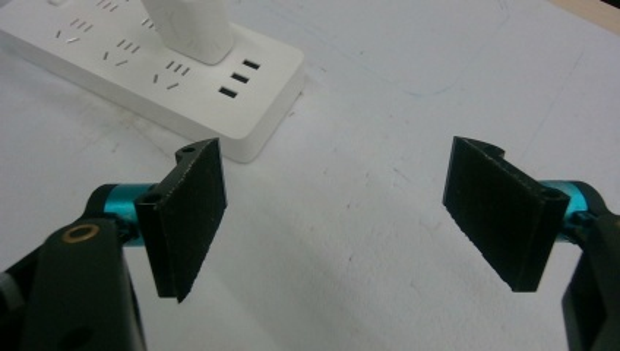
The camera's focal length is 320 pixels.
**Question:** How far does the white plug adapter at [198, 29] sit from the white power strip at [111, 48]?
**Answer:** About 7.1 cm.

